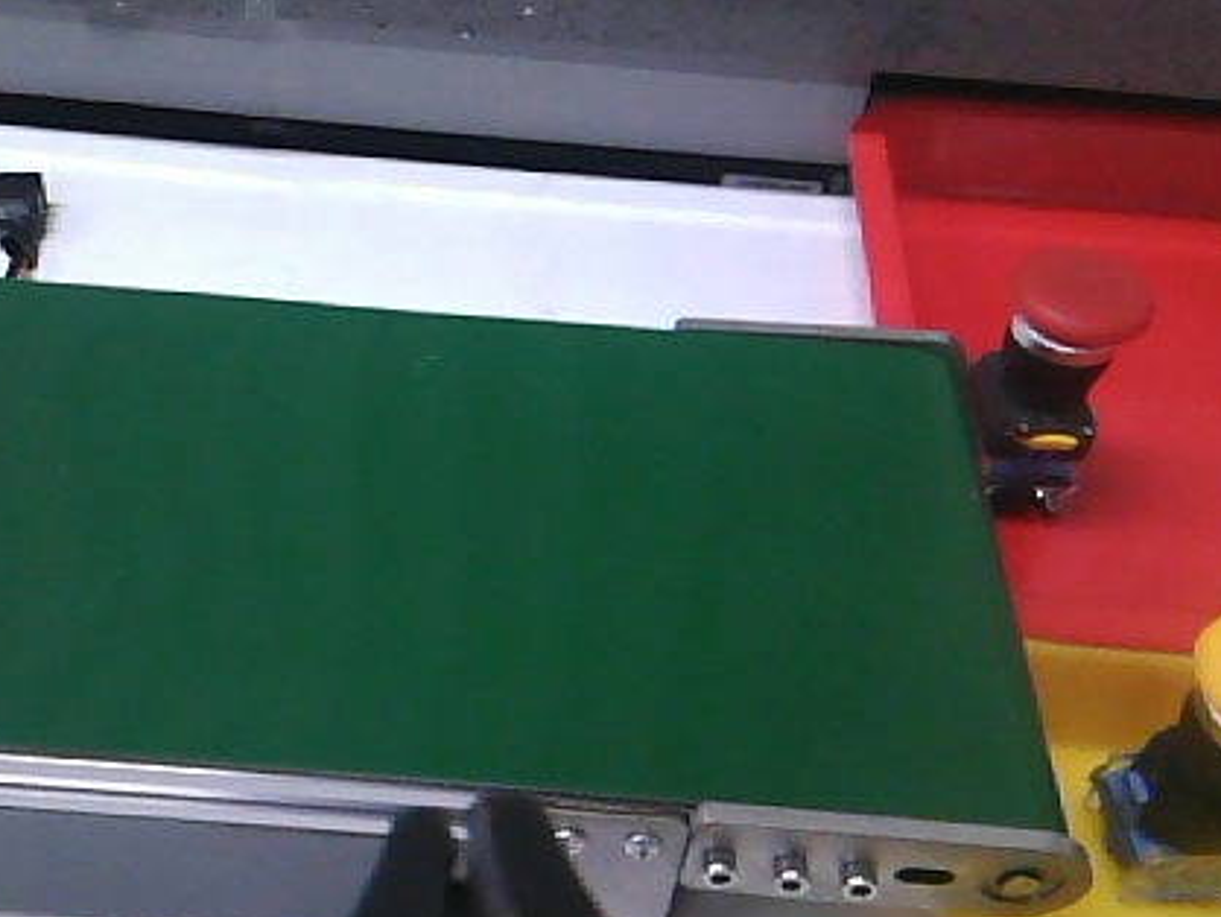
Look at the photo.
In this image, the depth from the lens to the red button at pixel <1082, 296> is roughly 0.39 m.
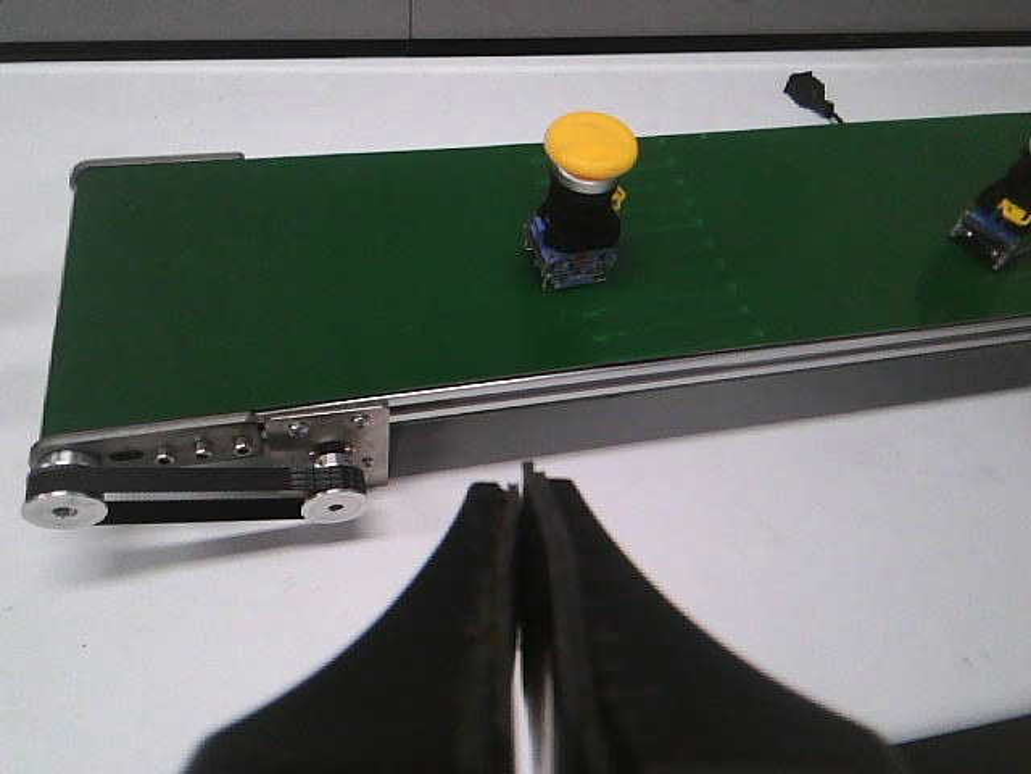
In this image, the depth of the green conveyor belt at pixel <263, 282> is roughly 0.35 m.
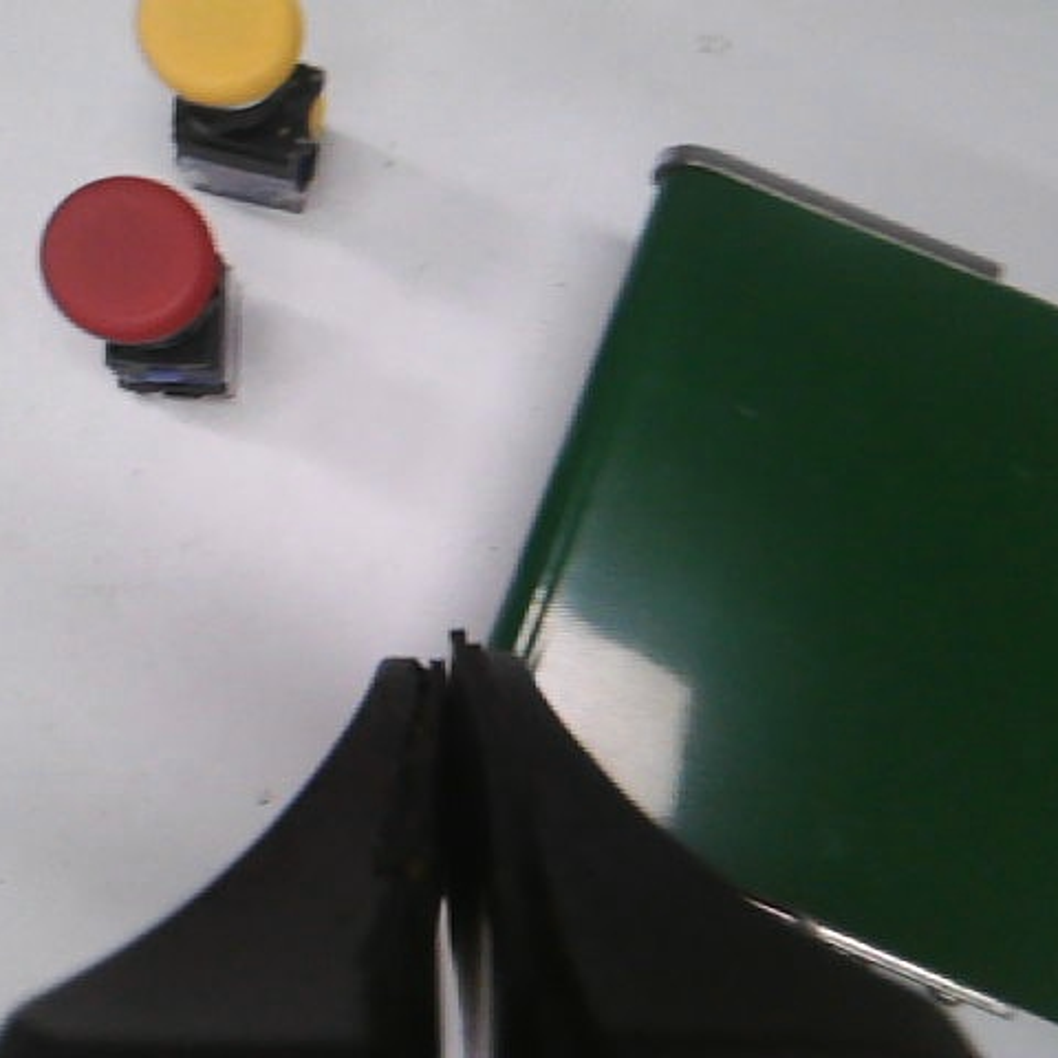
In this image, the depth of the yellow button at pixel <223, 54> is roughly 0.25 m.
